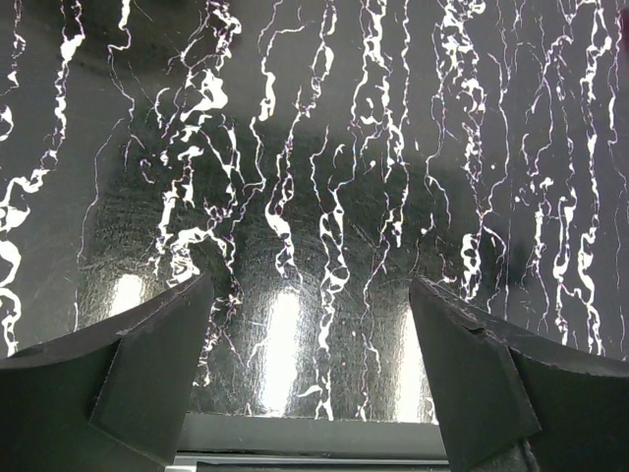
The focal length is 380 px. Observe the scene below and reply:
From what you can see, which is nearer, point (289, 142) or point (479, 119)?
point (289, 142)

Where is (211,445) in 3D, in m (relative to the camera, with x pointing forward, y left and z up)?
(0.334, 0.092, -0.181)

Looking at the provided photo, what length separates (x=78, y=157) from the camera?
324 millimetres

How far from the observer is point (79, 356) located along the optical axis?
72mm

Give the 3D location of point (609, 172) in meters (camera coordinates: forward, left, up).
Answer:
(0.503, -0.390, 0.089)

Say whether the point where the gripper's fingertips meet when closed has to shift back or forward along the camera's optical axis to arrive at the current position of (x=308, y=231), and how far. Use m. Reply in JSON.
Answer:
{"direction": "forward", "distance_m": 0.225}

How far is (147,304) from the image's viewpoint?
11.1cm

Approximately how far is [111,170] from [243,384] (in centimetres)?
22.1

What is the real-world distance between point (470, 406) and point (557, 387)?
0.039 metres

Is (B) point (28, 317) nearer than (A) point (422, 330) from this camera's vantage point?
No

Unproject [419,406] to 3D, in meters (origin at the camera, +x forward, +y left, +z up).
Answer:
(0.384, -0.104, -0.168)

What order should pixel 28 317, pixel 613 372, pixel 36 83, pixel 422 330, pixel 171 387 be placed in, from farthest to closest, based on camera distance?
pixel 36 83
pixel 28 317
pixel 422 330
pixel 171 387
pixel 613 372

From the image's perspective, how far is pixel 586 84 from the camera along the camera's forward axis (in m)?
0.512

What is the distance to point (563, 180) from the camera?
0.478 m

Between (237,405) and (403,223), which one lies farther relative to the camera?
(403,223)

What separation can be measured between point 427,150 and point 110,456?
409 millimetres

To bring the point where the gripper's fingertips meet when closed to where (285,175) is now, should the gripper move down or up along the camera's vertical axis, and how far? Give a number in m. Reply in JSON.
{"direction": "up", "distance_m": 0.082}

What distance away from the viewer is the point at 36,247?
30.7cm

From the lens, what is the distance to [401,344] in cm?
38.7

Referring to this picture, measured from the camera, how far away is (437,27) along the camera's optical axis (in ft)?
1.484

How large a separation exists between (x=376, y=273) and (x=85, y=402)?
0.336 meters

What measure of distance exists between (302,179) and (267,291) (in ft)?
0.375

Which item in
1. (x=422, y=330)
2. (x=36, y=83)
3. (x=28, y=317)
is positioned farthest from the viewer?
(x=36, y=83)

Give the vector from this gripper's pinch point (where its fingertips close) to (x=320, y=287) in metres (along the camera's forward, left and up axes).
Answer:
(0.222, -0.007, -0.027)

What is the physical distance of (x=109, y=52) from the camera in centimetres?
34.3

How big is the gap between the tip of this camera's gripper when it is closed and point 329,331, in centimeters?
23.0

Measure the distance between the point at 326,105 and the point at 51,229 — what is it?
277mm
